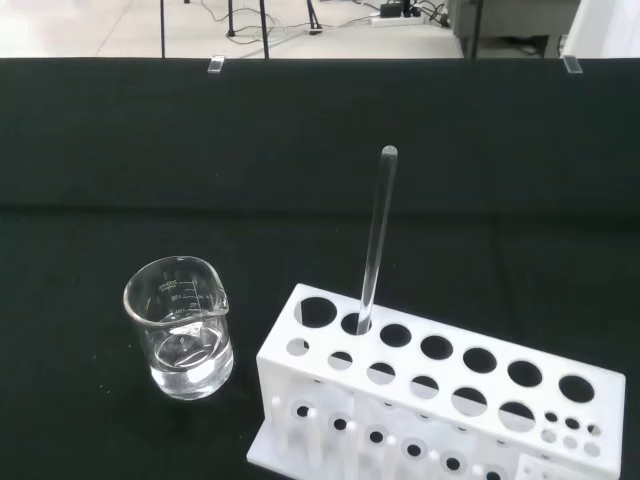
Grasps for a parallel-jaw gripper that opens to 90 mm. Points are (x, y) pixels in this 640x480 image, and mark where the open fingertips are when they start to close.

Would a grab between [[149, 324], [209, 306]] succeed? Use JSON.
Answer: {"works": false, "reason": "too_narrow"}

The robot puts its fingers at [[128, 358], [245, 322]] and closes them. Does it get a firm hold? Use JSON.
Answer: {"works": true}

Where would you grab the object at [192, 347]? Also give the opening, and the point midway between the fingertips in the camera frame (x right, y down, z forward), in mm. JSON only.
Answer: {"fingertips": [[118, 334], [238, 297]], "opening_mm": 89, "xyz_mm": [-107, 56, 457]}

